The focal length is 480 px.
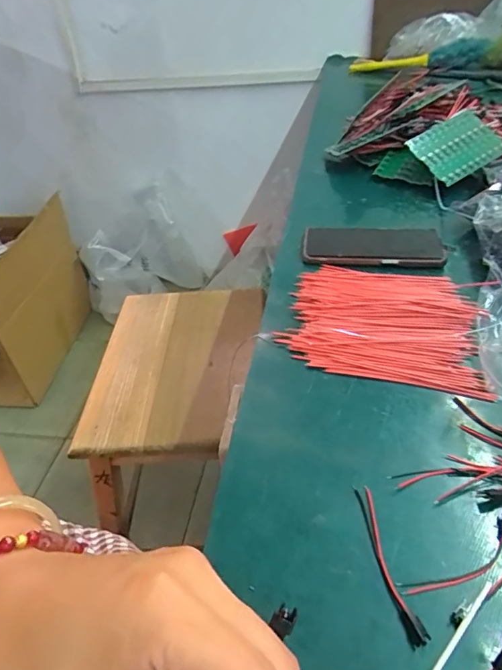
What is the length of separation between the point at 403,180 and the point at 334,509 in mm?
527

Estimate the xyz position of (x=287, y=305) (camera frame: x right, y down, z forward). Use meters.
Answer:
(0.038, -0.030, 0.494)

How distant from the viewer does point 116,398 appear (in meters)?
0.713

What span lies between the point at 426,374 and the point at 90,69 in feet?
4.681

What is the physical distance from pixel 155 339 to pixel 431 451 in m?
0.557

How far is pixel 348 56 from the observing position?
1149mm

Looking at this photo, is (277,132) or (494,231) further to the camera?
(277,132)

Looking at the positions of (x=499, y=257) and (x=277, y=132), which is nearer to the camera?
(x=499, y=257)

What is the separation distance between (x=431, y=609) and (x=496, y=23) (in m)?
1.095

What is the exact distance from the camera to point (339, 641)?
0.265 meters

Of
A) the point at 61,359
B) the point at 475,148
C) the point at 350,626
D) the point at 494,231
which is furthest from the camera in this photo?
the point at 61,359

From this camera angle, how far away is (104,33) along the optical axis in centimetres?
134.6

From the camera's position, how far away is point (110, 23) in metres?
1.343

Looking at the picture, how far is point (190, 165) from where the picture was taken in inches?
57.64

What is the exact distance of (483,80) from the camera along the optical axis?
95.4cm

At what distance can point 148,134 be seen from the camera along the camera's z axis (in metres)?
1.442

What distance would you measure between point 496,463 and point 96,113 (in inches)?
57.74

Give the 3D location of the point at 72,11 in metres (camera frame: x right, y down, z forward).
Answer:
(-0.487, -0.881, 1.343)

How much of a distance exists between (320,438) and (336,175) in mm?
540

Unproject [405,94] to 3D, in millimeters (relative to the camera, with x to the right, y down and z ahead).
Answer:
(237, -367, 730)

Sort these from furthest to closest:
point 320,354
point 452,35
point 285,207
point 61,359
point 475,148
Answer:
point 61,359, point 285,207, point 452,35, point 475,148, point 320,354

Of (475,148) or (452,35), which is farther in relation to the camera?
(452,35)

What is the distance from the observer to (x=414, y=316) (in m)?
0.452
